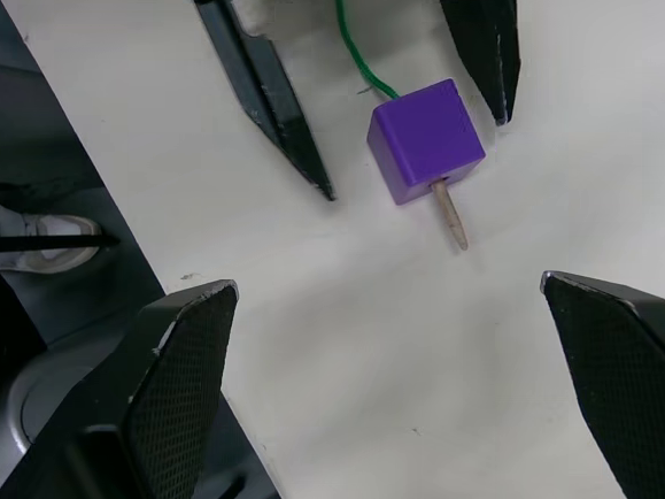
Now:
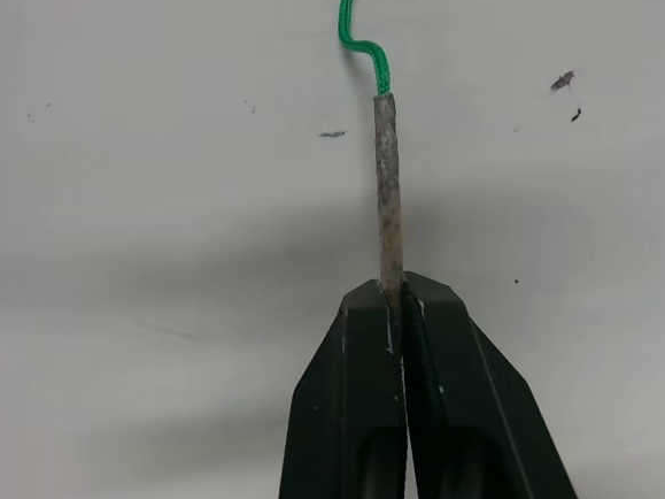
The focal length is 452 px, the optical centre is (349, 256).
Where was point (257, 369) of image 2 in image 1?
[377, 247]
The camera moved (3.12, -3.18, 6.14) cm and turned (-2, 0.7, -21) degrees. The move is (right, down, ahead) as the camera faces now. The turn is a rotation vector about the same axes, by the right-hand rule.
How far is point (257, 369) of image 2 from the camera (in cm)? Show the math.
Match in image 1: (377, 247)
Lens distortion: small
Without the rotation = (377, 247) rotated by (2, -0.7, 21) degrees = (376, 241)
Disparity in y = 241 - 369 = -128 px
Pixels from centre = 241 - 256 = -15 px
Depth = (focal length * move down - pixels from centre * move ahead) / disparity = (452 * (-3.18) - (-15) * 6.14) / (-128) = (-1437.36 - (-92.1)) / (-128) = -1345.26 / (-128) = 10.5 cm
